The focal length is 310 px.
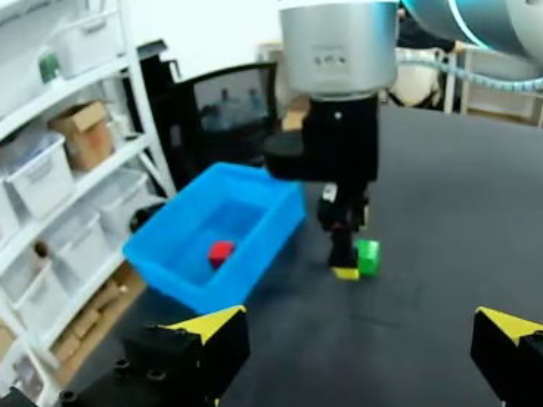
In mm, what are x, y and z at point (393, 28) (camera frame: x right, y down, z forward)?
(84, -133, 195)

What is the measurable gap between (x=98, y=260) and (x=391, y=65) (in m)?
1.512

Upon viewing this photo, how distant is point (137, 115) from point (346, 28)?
1814 millimetres

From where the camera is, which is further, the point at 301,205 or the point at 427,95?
the point at 427,95

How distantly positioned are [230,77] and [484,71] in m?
2.416

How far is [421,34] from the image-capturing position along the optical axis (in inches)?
63.90

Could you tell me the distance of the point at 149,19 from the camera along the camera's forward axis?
1690mm

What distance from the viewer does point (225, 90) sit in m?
1.164

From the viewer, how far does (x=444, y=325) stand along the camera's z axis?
0.925 ft

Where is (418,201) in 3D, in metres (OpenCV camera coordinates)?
(0.235, -0.003, 0.463)

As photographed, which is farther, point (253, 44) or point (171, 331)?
point (253, 44)

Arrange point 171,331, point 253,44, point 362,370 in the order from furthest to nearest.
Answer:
point 253,44, point 362,370, point 171,331

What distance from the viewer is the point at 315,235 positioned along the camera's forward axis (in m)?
0.448

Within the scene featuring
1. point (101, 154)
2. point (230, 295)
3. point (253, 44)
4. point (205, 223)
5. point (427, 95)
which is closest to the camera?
point (230, 295)

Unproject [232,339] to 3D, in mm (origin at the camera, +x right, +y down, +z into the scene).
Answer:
(-16, 47, 101)

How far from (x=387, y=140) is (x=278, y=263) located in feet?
1.352

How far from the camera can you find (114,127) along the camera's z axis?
1407 millimetres

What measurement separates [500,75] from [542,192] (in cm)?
256.9

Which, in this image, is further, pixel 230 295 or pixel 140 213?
pixel 140 213

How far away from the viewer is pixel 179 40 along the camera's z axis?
1.940m

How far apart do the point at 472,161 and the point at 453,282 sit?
337 mm

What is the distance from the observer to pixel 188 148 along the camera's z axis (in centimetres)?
129.8

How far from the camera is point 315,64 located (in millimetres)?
210
